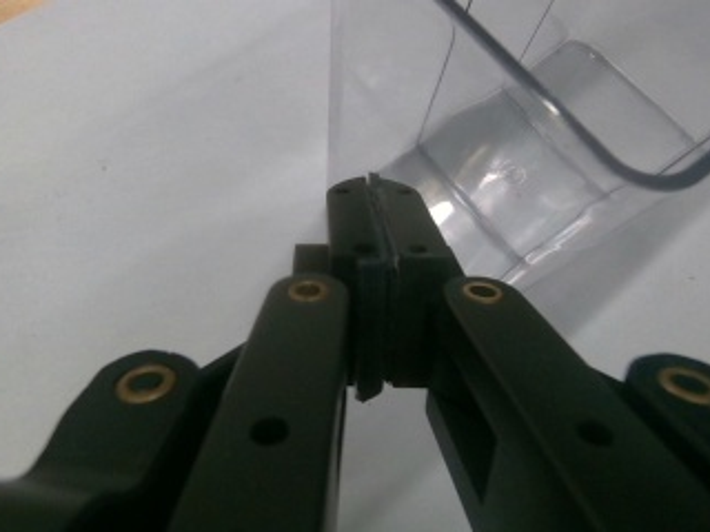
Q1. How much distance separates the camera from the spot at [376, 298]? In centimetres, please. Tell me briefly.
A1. The distance between the lens and the spot at [376, 298] is 8.9 cm.

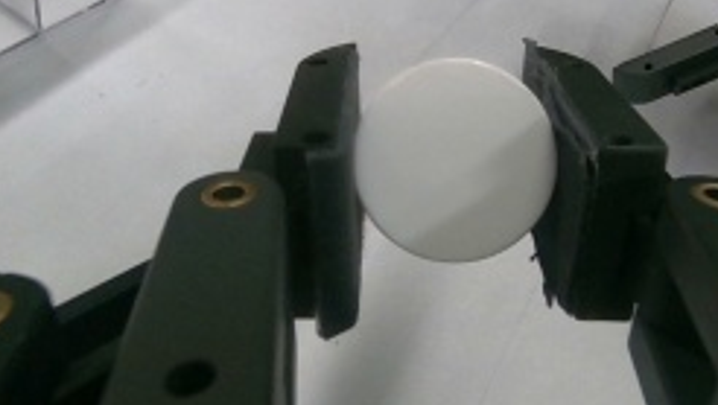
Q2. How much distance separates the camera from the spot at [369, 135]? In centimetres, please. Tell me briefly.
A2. The distance between the lens and the spot at [369, 135] is 9.7 cm.

